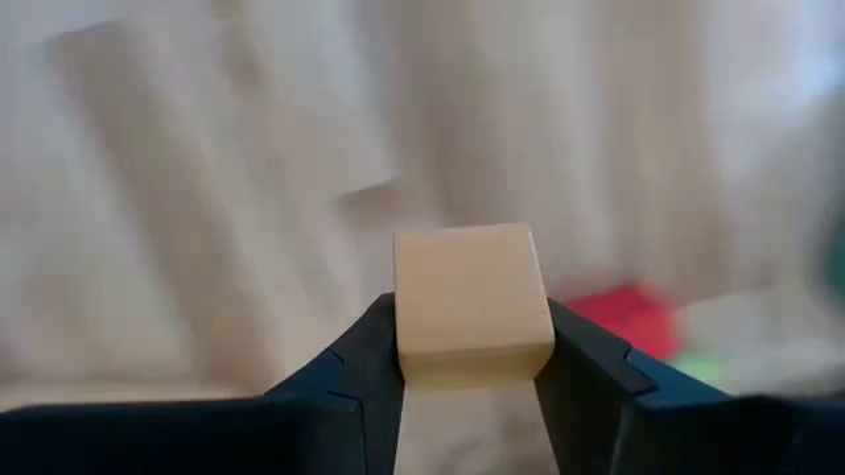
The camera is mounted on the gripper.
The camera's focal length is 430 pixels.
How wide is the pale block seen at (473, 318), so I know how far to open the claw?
3.0 centimetres

